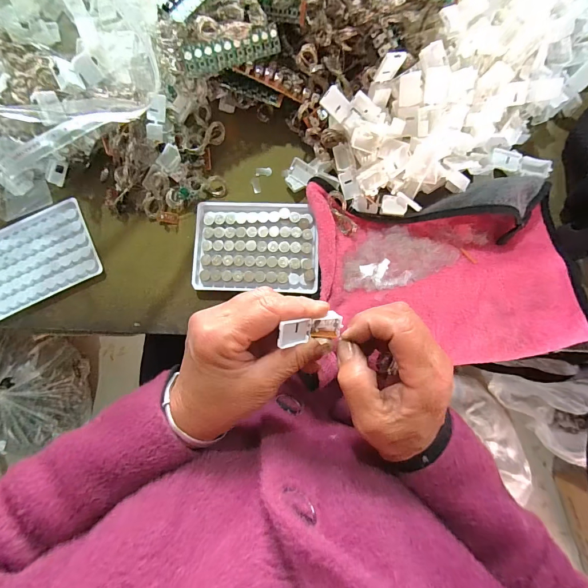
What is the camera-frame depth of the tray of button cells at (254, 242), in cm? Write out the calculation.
Opposite edges: (194, 247), (317, 247)
True span across the line of sight ≈ 12.8 cm
Span in the image = 317 - 194 = 123 px
Focal length ≈ 340 px
Distance from the camera = focal length · true span / span in the image = 340 · 12.8 / 123 = 35.4 cm
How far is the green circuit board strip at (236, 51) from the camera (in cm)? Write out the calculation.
Opposite edges: (182, 64), (280, 41)
True span across the line of sight ≈ 9.2 cm
Span in the image = √((280 - 182)² + (64 - 41)²) = 101 px
Distance from the camera = focal length · true span / span in the image = 340 · 9.2 / 101 = 31.0 cm
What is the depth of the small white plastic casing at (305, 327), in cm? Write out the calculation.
Opposite edges: (277, 337), (342, 323)
True span across the line of sight ≈ 4.9 cm
Span in the image = √((342 - 277)² + (337 - 323)²) = 66 px
Distance from the camera = focal length · true span / span in the image = 340 · 4.9 / 66 = 25.2 cm
